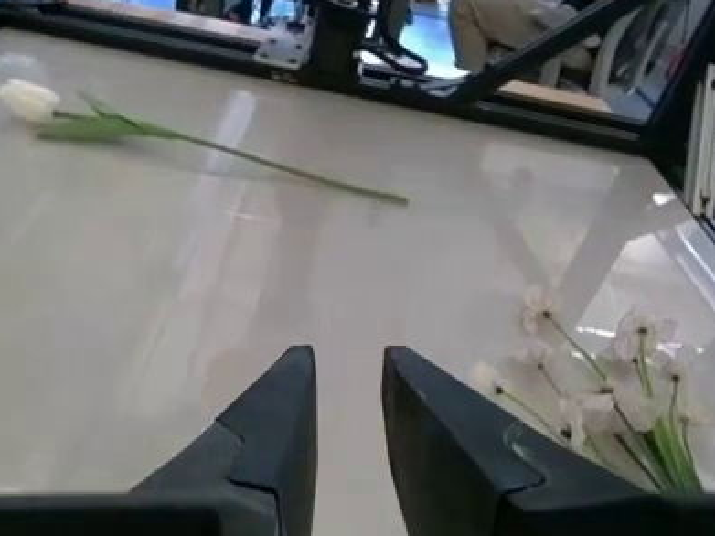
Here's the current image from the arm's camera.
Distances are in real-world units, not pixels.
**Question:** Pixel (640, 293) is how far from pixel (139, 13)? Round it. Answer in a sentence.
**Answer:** Pixel (139, 13) and pixel (640, 293) sit about 24 inches from each other.

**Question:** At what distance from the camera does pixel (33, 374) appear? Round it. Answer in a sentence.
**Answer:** Pixel (33, 374) is at a depth of 11 inches.

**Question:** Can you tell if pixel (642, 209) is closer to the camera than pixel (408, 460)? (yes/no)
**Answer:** no

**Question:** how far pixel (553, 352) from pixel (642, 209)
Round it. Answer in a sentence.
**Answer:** distance from pixel (553, 352) to pixel (642, 209) is roughly 11 inches

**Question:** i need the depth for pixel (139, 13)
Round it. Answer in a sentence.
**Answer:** The distance between the lens and pixel (139, 13) is 27 inches.

